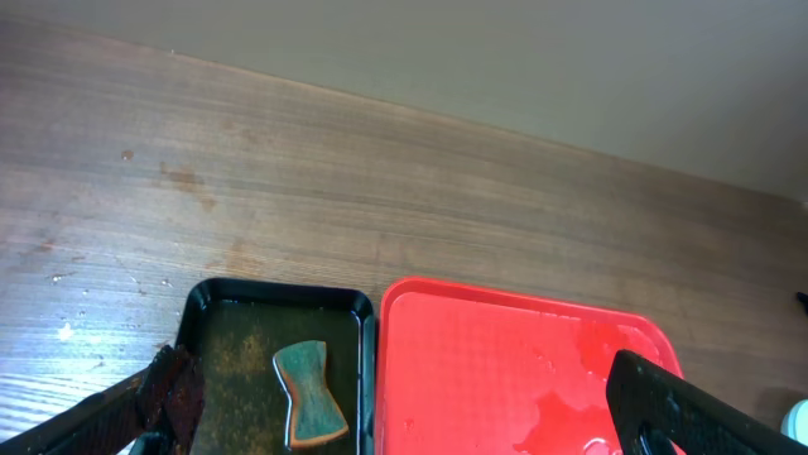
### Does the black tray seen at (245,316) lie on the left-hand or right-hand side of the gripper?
left

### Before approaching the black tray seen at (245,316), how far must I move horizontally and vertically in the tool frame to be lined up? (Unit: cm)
left: 16.9 cm, down: 20.3 cm

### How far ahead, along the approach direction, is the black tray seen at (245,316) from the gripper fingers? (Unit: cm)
27.8 cm

